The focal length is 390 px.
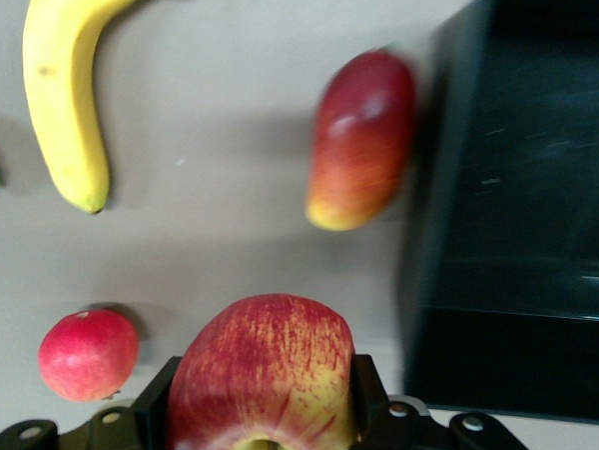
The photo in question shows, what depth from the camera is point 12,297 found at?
368 mm

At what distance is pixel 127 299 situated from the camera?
35.7cm

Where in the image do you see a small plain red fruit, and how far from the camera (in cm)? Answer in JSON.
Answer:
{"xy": [88, 353], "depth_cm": 31.4}

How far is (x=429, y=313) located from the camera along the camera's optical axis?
333mm

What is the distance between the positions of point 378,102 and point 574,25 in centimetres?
11.9

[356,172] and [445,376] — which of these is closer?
[356,172]

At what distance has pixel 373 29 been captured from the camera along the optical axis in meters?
0.252

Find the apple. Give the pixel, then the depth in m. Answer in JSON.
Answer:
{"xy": [264, 355], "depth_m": 0.127}

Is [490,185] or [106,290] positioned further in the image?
[106,290]

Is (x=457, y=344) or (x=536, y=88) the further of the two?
(x=457, y=344)

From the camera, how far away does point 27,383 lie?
416mm

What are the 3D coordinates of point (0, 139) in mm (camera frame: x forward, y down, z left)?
(304, -68, 239)

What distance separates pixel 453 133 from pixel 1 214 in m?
0.366

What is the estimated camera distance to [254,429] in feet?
0.388

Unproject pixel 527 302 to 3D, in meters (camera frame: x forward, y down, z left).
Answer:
(0.325, 0.065, -0.192)

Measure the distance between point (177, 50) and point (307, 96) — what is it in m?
0.096

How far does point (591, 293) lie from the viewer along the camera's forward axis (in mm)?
316

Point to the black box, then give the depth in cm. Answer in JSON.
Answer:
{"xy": [512, 210], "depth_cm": 29.3}

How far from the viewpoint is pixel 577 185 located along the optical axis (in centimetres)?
28.1

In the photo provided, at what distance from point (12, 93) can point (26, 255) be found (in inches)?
5.66
